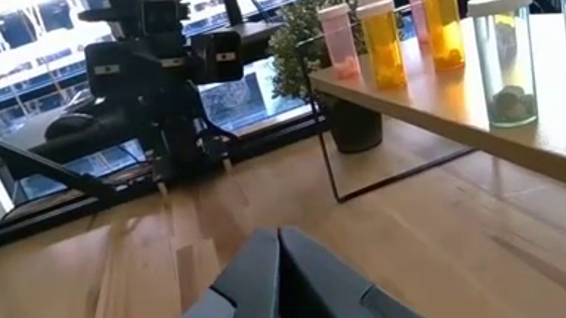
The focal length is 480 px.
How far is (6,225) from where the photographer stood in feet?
2.407

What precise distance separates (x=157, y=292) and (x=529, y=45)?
387 mm

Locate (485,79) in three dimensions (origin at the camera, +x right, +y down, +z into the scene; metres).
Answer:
(0.099, -0.039, 0.246)

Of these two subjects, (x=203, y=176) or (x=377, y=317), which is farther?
(x=203, y=176)

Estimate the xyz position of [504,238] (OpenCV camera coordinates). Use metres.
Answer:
(0.183, 0.067, 0.417)

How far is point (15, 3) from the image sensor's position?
9.006 ft

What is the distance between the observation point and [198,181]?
0.740m

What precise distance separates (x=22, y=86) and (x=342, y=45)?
299.3 cm

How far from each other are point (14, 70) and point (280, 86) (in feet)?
9.174

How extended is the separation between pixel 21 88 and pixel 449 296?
3.121 m

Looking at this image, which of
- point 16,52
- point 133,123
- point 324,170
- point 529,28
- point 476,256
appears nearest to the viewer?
point 529,28

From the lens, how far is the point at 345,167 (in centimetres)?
63.5

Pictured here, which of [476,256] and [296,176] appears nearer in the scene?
[476,256]

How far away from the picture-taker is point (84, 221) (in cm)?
70.9

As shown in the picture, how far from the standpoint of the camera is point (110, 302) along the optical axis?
0.474 meters

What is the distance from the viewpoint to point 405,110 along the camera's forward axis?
1.051 feet

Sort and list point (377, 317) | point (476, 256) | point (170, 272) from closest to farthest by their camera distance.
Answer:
point (377, 317)
point (476, 256)
point (170, 272)

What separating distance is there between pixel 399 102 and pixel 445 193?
21.8 centimetres

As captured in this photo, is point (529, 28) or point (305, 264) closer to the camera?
point (305, 264)

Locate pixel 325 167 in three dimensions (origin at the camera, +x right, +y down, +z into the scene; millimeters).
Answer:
(56, 12, 654)

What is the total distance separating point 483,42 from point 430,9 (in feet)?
0.413

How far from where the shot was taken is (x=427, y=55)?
1.342 feet

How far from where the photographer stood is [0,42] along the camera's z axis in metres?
2.770
